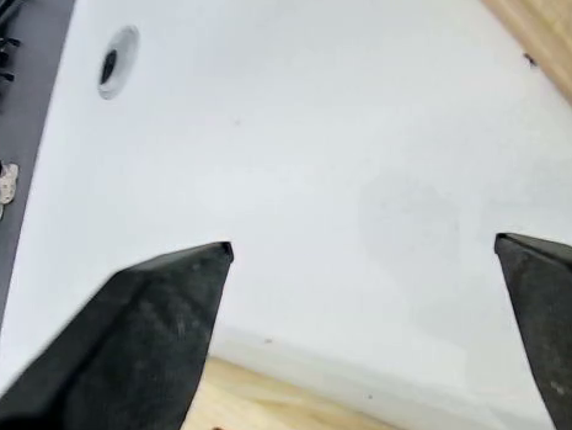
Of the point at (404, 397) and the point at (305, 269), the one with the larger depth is the point at (305, 269).
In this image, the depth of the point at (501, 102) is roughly 13 cm.
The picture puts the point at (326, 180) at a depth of 18 cm.
